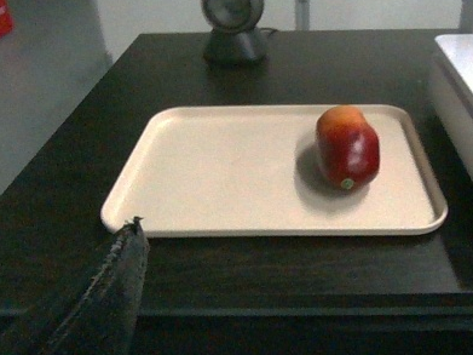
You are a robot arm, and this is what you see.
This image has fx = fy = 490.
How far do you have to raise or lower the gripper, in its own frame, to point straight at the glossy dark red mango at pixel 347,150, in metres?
Down 0.163 metres
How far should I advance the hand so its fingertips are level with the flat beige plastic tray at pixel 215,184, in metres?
About 0.309 metres
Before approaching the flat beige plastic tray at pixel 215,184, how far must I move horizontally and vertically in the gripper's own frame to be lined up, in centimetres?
Left 8.9 centimetres and down 21.5 centimetres
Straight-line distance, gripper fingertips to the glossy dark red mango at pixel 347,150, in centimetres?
About 33.4 centimetres
